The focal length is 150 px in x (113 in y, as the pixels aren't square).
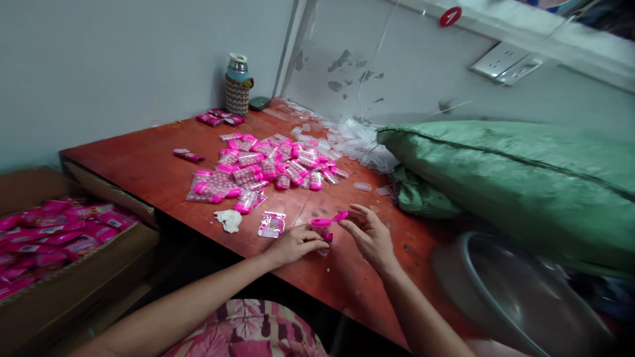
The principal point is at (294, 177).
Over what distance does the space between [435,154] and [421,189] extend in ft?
0.508

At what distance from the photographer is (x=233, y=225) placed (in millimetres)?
323

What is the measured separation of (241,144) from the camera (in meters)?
0.485

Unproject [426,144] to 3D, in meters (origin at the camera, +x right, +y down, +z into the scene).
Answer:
(0.412, -0.137, 0.484)

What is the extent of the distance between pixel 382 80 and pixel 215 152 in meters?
0.785

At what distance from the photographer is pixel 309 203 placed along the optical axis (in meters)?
0.430

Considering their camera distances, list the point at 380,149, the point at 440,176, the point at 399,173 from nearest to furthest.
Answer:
the point at 440,176
the point at 399,173
the point at 380,149

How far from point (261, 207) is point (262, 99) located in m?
0.688

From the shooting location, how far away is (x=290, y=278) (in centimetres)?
29.3

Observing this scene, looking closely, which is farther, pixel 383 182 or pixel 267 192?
pixel 383 182

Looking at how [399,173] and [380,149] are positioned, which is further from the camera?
[380,149]

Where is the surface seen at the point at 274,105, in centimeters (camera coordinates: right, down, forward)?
(-11.1, -50.5, 81.1)

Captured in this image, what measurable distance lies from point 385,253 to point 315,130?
67.8cm

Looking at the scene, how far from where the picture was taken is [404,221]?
49.6 cm

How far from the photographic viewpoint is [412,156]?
507mm

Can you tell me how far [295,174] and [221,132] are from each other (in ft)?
1.098

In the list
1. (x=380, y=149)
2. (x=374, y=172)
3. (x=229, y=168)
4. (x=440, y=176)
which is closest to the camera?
(x=229, y=168)

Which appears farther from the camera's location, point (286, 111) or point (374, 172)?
point (286, 111)

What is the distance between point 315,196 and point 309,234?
0.589 ft

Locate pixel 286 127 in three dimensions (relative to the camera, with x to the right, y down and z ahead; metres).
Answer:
(-0.040, -0.294, 0.683)

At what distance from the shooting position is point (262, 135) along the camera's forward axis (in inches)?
22.93

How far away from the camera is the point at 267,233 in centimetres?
33.9

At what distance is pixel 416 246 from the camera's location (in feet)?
1.422
